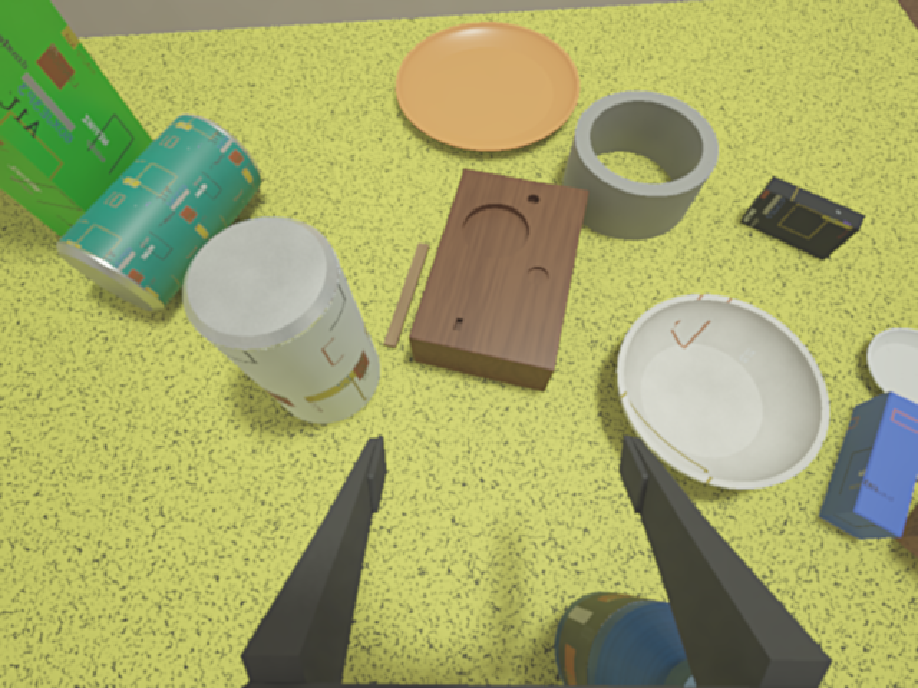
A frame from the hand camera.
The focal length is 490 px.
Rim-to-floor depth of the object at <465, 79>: 0.4 inches
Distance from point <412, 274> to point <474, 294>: 2.5 inches
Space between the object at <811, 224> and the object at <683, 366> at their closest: 3.5 inches
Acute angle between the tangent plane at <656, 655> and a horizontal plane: 59 degrees
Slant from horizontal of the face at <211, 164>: 46 degrees
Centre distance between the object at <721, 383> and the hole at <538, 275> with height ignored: 4.7 inches
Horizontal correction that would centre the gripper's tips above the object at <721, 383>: 5.7 inches
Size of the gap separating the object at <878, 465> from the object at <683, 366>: 1.0 inches
